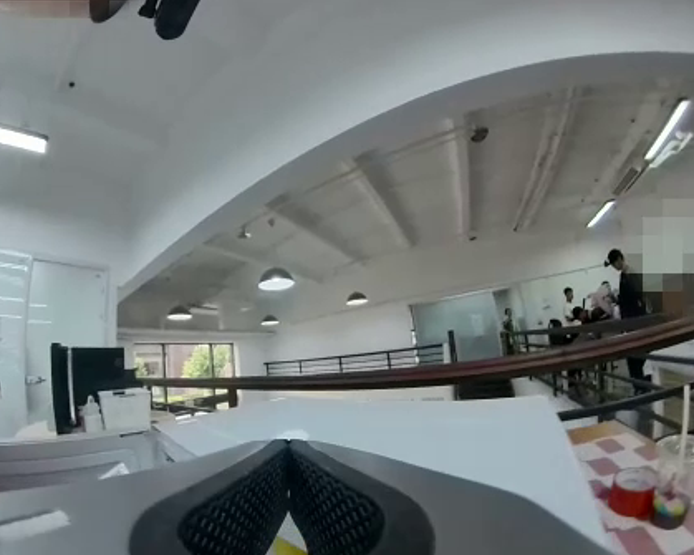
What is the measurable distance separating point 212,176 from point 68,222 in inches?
81.23

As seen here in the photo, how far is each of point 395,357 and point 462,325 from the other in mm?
1354

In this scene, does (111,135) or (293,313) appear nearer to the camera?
(111,135)

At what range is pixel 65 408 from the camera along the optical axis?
63.3 centimetres

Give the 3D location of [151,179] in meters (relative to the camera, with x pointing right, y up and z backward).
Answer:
(-2.130, 1.193, -2.230)

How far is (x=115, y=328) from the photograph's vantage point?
6.918 ft

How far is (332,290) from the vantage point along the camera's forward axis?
204.24 inches

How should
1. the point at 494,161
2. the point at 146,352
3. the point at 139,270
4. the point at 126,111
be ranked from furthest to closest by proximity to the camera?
the point at 146,352 > the point at 494,161 > the point at 139,270 > the point at 126,111

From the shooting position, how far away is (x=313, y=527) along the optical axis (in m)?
0.070

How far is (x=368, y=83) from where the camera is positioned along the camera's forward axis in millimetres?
1227

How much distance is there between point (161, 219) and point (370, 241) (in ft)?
11.337

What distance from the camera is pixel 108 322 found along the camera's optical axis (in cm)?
205.2

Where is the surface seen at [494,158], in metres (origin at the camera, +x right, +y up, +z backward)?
(1.886, 1.506, -2.962)

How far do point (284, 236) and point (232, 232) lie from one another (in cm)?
79.1

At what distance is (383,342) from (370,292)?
1028 mm

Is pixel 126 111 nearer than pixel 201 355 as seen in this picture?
Yes

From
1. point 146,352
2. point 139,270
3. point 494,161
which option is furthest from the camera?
point 146,352

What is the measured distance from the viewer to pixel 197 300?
13.847ft

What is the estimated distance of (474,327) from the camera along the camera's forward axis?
4361 millimetres

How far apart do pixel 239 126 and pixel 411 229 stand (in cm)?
350.1

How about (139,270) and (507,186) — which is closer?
(139,270)

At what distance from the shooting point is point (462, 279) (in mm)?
4564

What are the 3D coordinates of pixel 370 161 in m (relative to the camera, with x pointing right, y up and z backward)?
(0.312, 1.408, -3.008)
